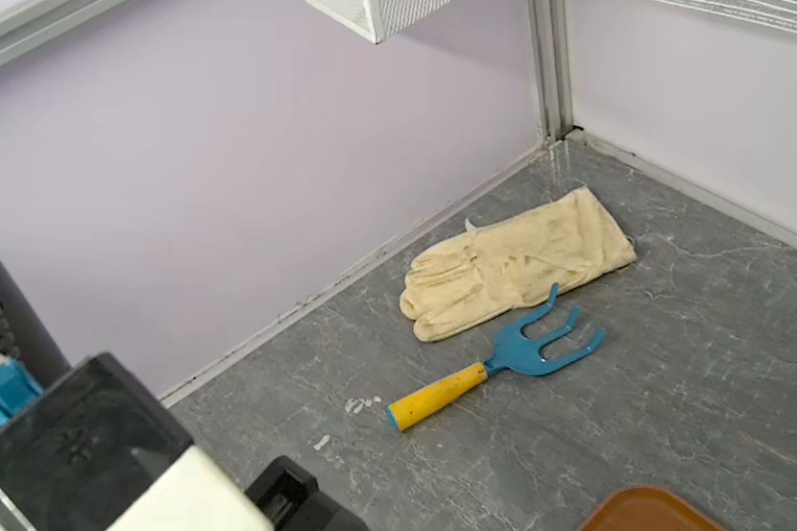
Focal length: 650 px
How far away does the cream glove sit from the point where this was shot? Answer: 71.5 centimetres
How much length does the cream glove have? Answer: 24.6 centimetres
